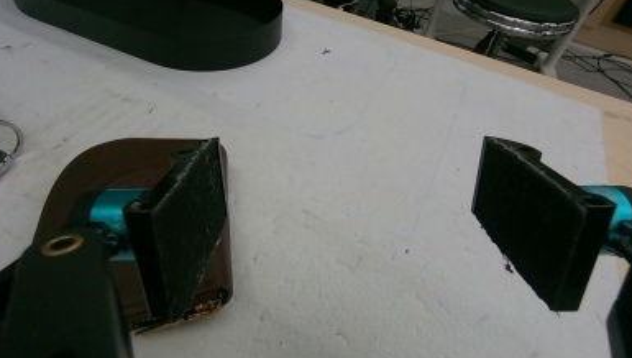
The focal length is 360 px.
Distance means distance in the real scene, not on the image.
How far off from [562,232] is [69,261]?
0.319ft

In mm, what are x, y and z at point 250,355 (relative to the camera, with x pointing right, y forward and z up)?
(-30, 161, -80)

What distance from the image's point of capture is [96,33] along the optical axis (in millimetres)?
324

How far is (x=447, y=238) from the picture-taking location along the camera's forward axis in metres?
0.22

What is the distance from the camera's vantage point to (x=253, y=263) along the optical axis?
7.59 inches

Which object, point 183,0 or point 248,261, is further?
point 183,0

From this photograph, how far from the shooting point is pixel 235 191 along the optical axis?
0.741 ft

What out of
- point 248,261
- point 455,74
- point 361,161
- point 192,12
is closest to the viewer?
point 248,261

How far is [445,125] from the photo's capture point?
0.29 meters

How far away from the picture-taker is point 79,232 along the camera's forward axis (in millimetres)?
70

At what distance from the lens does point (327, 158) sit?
0.26m

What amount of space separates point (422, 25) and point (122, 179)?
2.05 metres

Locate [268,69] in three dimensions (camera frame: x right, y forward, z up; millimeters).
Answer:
(-44, 328, 100)

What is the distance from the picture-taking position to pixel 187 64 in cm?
30.9

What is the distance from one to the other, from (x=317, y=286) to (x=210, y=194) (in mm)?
104

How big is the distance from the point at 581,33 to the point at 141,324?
8.108 ft

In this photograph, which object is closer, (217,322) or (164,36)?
(217,322)

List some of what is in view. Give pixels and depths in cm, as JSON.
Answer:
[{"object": "pouch", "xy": [97, 168], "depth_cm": 19.1}]
